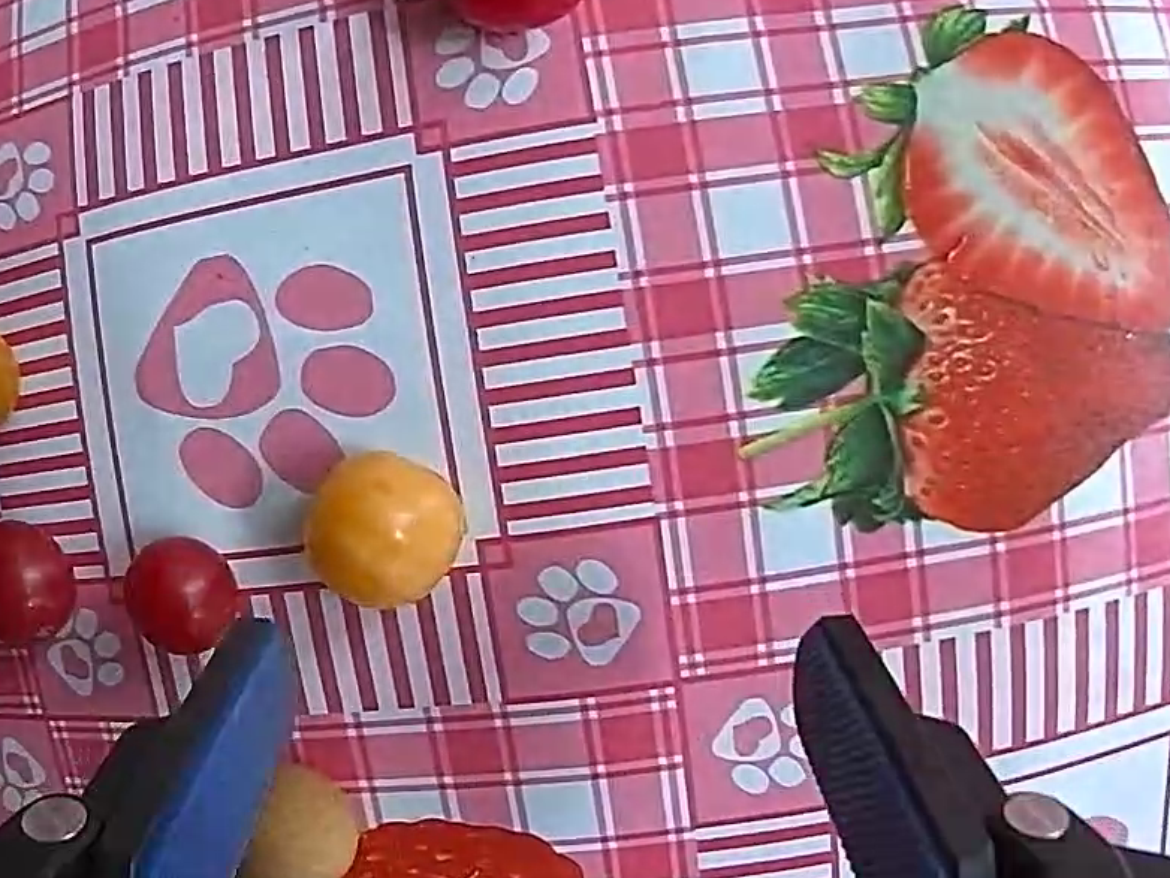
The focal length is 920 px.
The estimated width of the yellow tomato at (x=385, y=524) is 23 millimeters.
